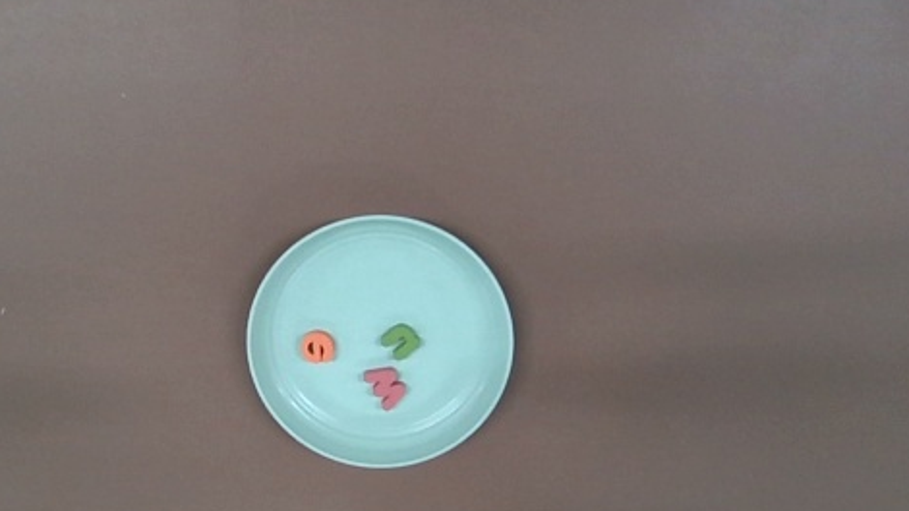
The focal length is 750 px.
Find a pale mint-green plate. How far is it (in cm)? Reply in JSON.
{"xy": [362, 275], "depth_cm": 56.2}
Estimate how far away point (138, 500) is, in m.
0.633
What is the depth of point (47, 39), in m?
0.526
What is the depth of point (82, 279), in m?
0.577
